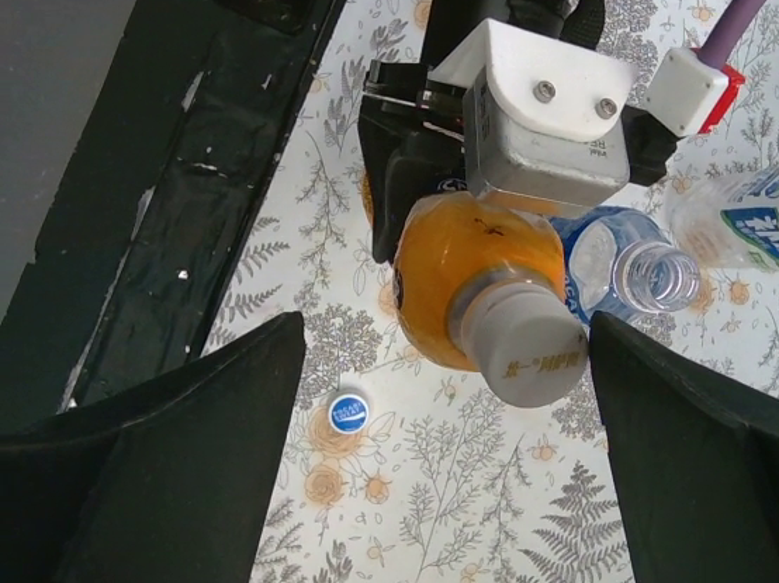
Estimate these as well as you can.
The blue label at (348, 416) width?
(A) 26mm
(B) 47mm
A
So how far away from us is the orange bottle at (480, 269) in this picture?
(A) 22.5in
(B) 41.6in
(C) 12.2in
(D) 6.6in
D
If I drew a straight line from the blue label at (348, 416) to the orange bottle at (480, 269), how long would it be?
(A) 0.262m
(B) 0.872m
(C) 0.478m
A
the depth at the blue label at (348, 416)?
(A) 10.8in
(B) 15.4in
B
